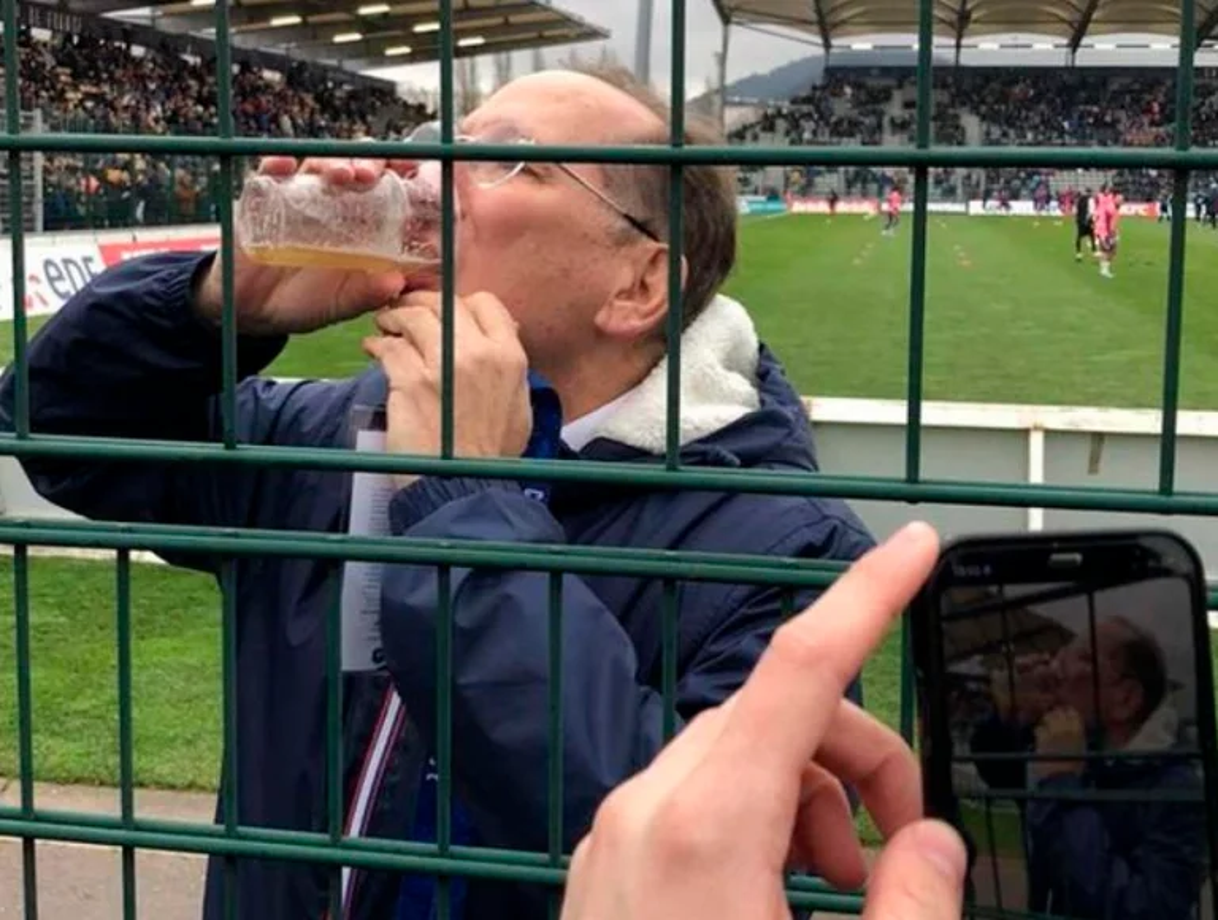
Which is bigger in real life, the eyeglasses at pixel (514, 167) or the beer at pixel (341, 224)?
The eyeglasses, I'd say.

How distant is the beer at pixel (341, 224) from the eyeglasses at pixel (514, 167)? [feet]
It's about 0.5 ft.

